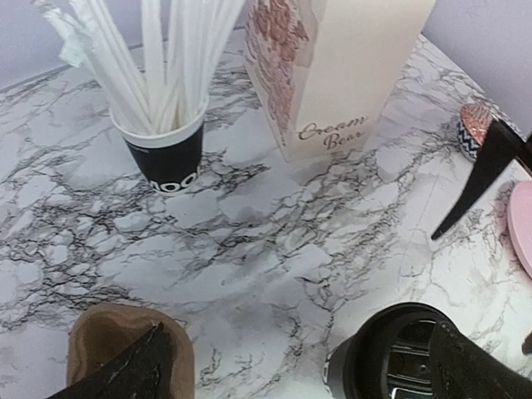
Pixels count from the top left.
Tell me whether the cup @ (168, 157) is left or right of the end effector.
left

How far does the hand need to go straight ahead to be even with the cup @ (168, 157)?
17.3 centimeters

